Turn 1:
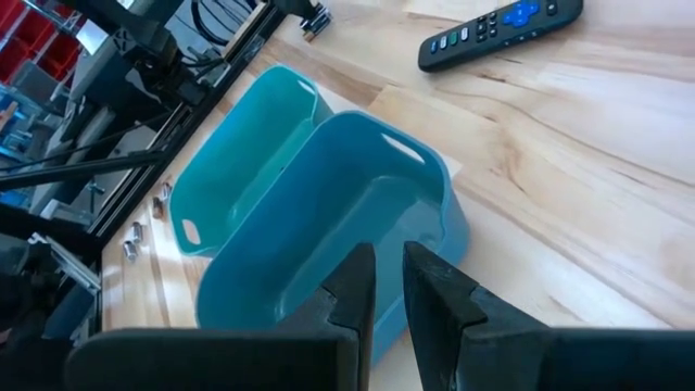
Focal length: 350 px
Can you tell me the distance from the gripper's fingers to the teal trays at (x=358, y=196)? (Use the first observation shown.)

The fingertips are 9 in from the teal trays at (x=358, y=196).

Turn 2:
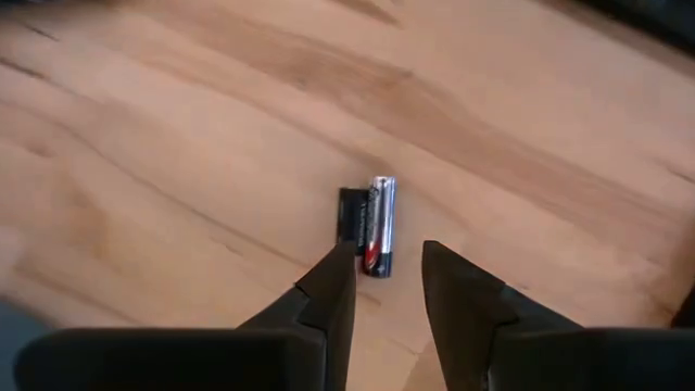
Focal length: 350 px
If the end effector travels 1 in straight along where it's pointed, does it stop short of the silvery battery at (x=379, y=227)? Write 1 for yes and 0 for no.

1

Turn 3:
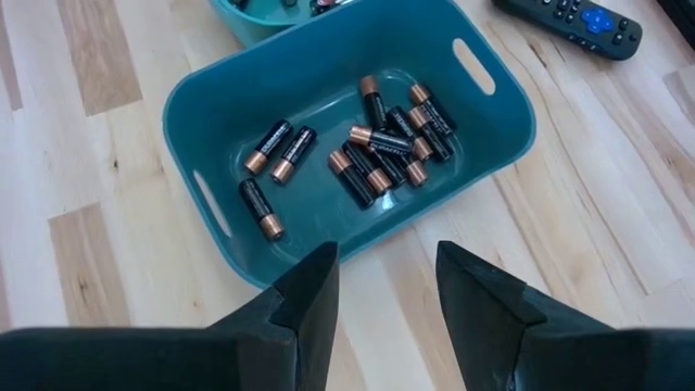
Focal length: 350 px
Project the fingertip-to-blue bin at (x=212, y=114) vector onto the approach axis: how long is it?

The blue bin at (x=212, y=114): 6 in.

